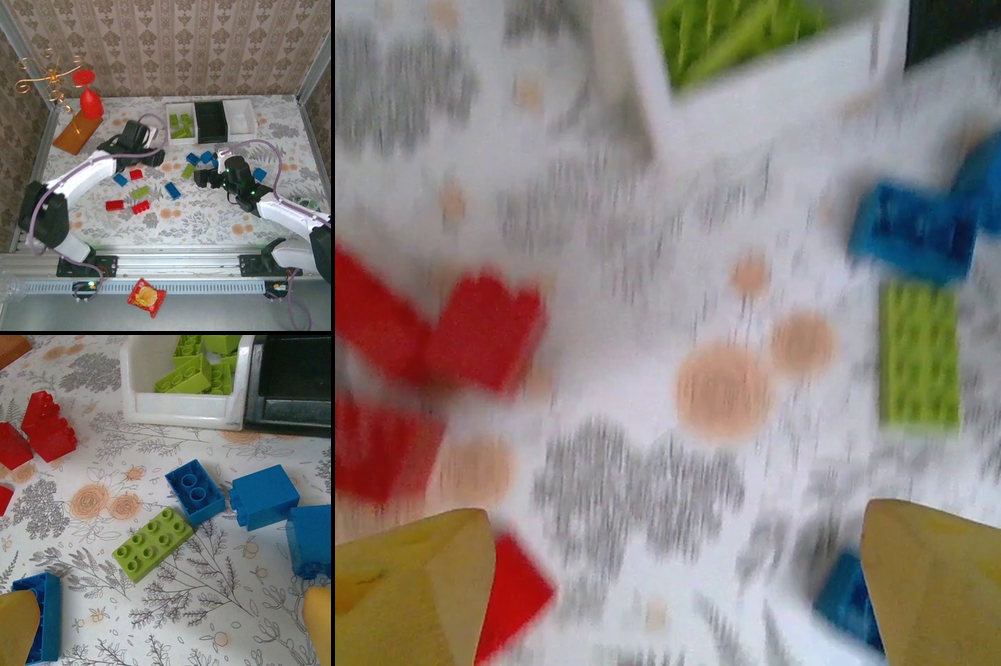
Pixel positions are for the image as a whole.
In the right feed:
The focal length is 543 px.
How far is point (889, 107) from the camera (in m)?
0.268
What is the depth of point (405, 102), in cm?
24.4
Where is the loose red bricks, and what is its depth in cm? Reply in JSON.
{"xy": [398, 333], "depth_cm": 19.2}
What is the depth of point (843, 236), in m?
0.252
